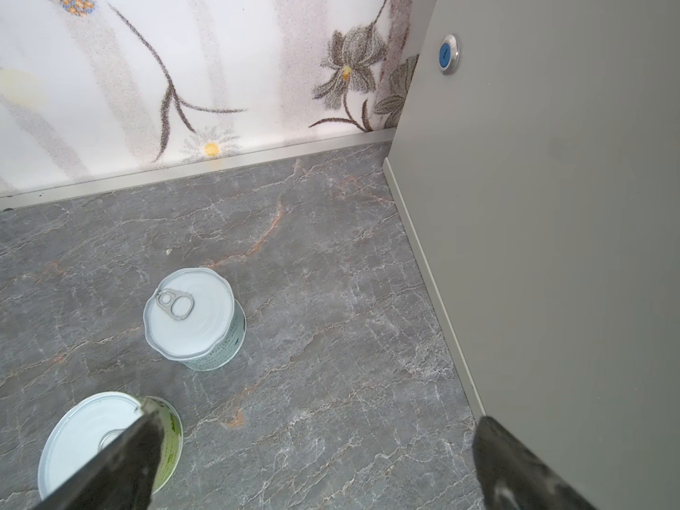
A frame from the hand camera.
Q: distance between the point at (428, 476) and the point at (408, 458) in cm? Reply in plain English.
The direct distance between the point at (428, 476) and the point at (408, 458) works out to 2.0 centimetres.

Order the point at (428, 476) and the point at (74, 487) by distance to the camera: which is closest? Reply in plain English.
Looking at the point at (428, 476) and the point at (74, 487), what sits nearer the lens is the point at (74, 487).

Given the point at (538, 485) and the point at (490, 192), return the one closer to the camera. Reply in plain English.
Of the point at (490, 192) and the point at (538, 485), the one nearer the lens is the point at (538, 485).

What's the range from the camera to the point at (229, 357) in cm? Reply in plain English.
The depth of the point at (229, 357) is 29.6 centimetres.

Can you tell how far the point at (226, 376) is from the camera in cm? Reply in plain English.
The point at (226, 376) is at a depth of 29.7 centimetres.

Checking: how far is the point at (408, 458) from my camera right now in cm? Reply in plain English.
In this image, the depth of the point at (408, 458) is roughly 28.7 centimetres.

